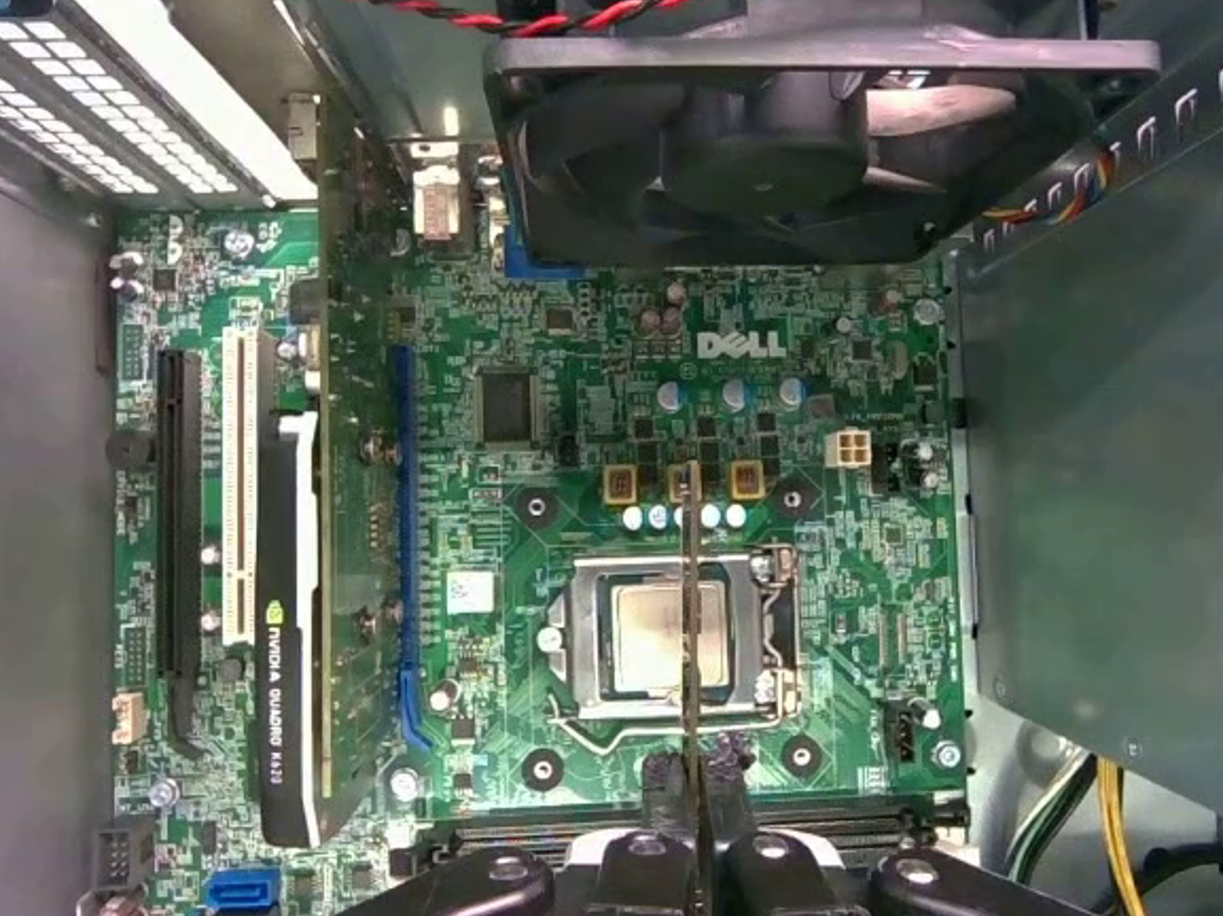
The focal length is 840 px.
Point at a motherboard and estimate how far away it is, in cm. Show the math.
Position in the image: (403, 452)
Opposite edges: (115, 551), (952, 520)
Apparent span = √((952 − 115)² + (551 − 520)²) = 838 px
Real span ≈ 24.3 cm
Depth = focal length × real span ÷ apparent span = 840 × 24.3 ÷ 838 = 24.4 cm
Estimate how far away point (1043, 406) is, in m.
0.218
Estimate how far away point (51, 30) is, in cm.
15.1
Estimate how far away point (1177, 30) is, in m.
0.157
